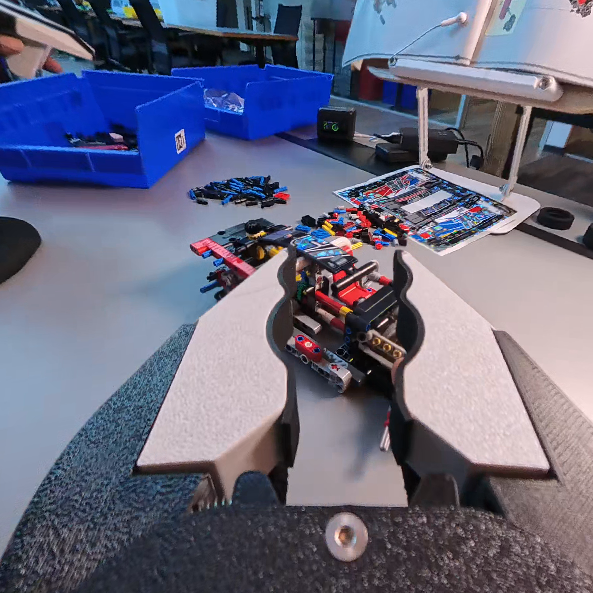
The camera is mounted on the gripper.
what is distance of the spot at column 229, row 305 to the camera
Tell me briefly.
Looks like 0.105m.

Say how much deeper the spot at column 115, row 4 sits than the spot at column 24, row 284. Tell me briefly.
Around 4.567m deeper.

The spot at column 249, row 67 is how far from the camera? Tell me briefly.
Around 0.883m.

